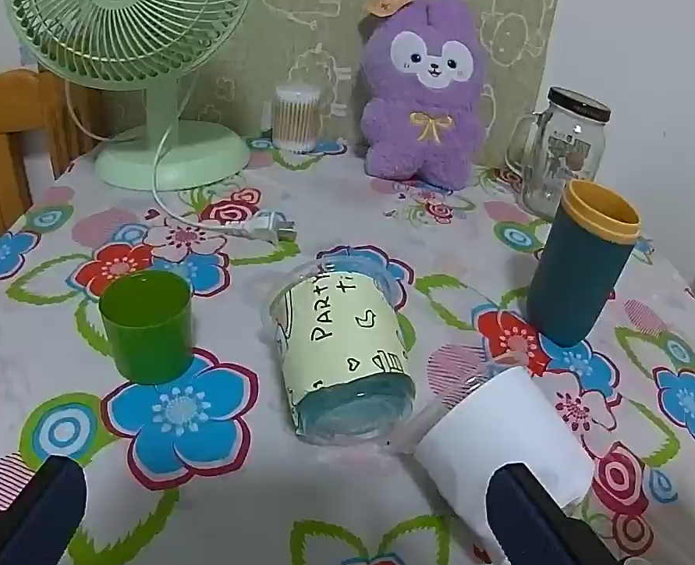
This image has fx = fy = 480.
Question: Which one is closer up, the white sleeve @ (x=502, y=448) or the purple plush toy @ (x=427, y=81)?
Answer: Going with the white sleeve.

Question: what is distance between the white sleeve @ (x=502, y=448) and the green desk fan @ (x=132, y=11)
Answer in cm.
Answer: Approximately 38.5 centimetres.

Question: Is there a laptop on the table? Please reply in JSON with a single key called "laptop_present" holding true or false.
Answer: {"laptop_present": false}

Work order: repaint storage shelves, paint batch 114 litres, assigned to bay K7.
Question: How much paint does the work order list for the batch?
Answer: 114 litres

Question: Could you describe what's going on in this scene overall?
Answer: A table with a bright floral cloth holds a mix of household things, including a green fan, a purple plush toy, a container of cotton swabs, a glass mug with a dark lid and several cups. A clear cup with a hand-lettered pale yellow wrap sits in the middle, while a white-wrapped one is near the dark gripper tips at the bottom of the view.

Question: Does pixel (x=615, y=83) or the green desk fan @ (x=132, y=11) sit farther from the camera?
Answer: Probably pixel (x=615, y=83).

